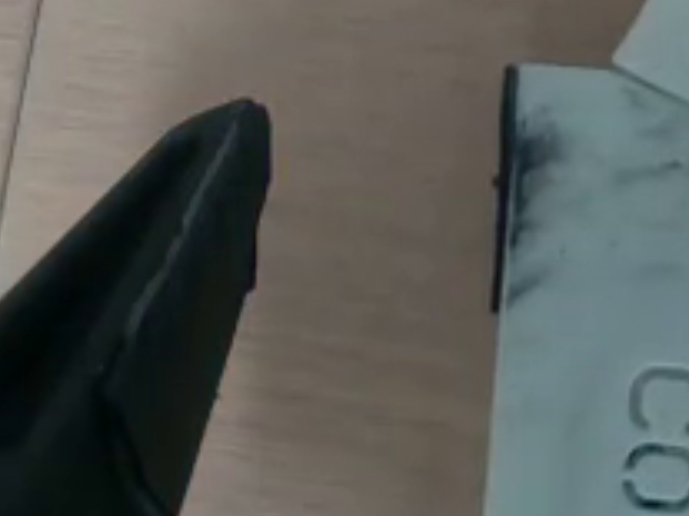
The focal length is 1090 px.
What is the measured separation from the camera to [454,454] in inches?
6.04

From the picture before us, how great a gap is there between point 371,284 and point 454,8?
4.3 centimetres

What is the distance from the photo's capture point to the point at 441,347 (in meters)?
0.155

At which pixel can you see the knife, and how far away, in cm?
(677,457), 11.7 cm

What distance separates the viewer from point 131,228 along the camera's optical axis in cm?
10.9

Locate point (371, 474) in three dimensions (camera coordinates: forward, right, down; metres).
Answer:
(0.156, 0.004, 0.030)

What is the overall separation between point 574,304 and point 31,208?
0.088 meters

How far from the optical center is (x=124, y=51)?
0.566 feet

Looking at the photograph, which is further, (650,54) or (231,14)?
(231,14)

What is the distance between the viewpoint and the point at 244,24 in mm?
168

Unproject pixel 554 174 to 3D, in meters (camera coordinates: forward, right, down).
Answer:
(0.123, 0.024, -0.009)

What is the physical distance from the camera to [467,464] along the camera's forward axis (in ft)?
0.501

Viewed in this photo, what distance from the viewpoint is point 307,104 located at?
0.165 m

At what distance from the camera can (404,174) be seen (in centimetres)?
15.9
